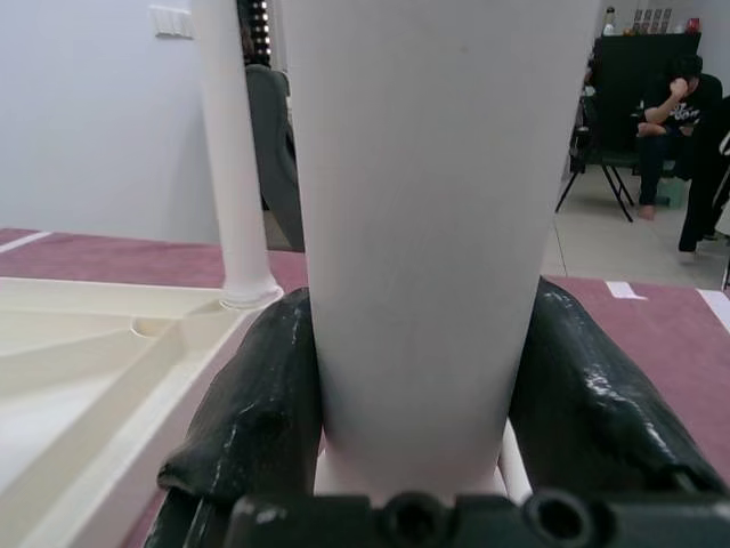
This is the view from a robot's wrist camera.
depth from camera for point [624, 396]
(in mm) 60 millimeters
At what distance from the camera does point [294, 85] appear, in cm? 6.2 centimeters
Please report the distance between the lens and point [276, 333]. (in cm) 7.5 centimeters
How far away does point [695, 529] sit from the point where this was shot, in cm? 6.2 centimeters
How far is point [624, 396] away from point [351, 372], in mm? 38 millimeters
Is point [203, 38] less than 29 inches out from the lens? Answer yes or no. yes
